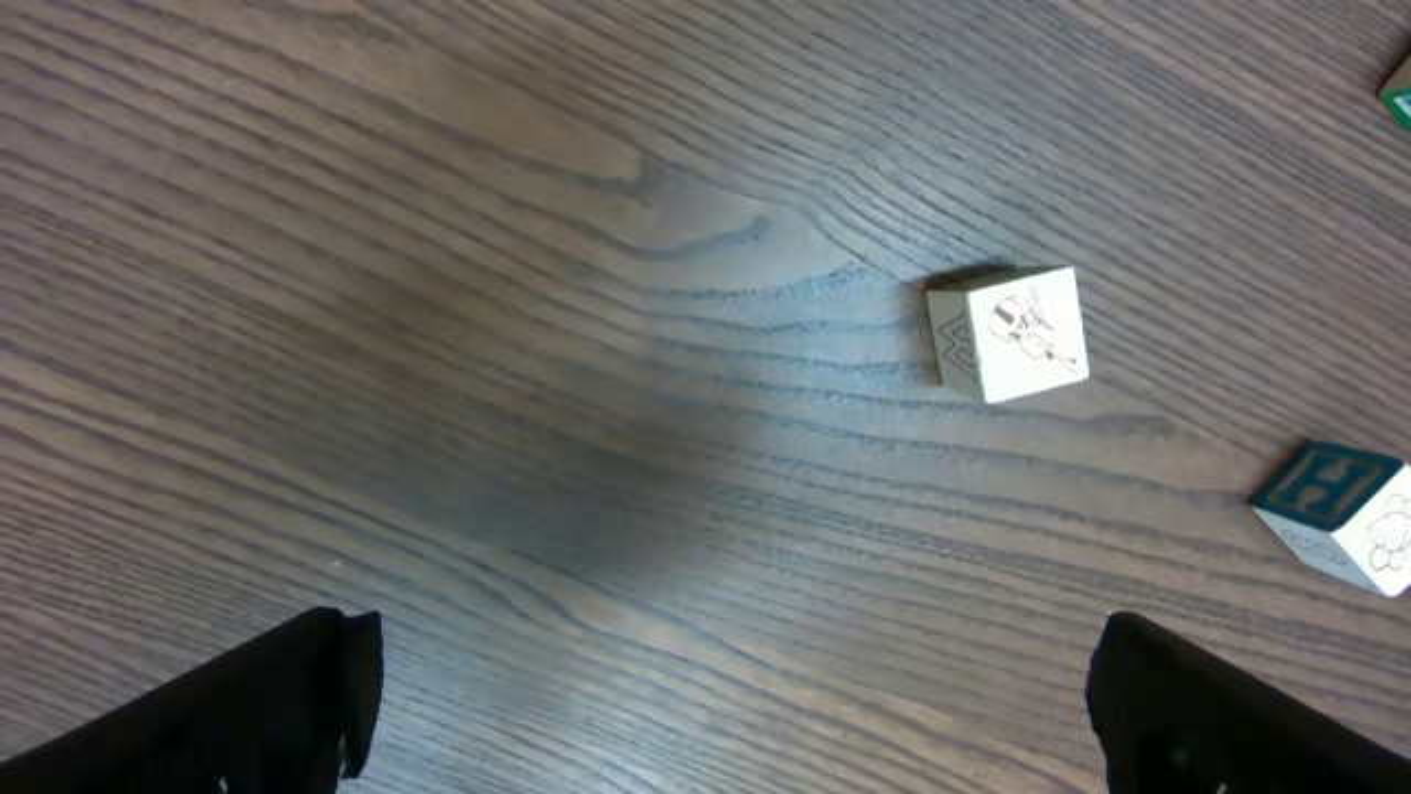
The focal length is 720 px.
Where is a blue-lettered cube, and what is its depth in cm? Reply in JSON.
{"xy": [1334, 499], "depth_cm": 21.6}
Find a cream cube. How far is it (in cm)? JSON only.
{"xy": [1006, 318], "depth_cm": 18.8}
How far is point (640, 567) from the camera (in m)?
0.220
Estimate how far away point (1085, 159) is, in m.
0.214
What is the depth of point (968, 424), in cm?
22.3
